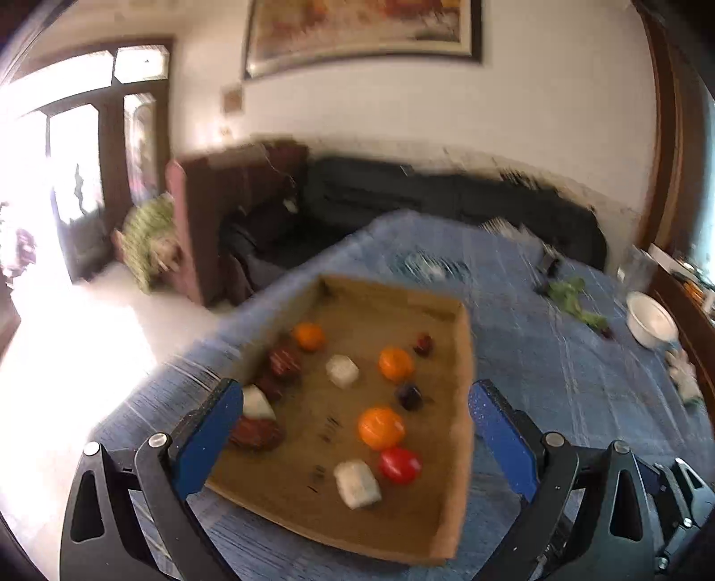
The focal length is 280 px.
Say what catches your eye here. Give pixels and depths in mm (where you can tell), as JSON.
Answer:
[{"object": "white bowl", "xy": [650, 319]}, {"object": "shallow cardboard tray", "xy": [463, 358], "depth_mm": 274}, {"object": "red tomato", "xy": [399, 465], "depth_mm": 171}]

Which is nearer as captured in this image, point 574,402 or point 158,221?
point 574,402

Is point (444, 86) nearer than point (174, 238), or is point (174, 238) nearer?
point (444, 86)

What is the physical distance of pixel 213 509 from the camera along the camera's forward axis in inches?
5.33

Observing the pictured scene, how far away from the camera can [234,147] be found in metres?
1.26

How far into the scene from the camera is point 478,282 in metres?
0.46

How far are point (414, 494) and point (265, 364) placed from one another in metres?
0.19

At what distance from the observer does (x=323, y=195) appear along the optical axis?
158.4 cm

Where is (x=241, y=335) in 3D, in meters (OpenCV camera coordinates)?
(-0.134, 0.040, 0.301)

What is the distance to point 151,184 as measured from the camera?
7.575ft

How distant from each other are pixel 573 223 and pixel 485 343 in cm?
127.7

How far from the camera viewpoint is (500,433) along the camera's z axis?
0.260ft

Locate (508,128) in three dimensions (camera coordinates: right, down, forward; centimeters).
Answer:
(86.8, -98.6, 116.1)

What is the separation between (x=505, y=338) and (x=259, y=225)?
4.345ft

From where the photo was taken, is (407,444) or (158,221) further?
(158,221)

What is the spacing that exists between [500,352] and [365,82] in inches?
72.01

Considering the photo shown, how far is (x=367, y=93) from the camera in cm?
140.8

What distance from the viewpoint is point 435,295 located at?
34.7 centimetres
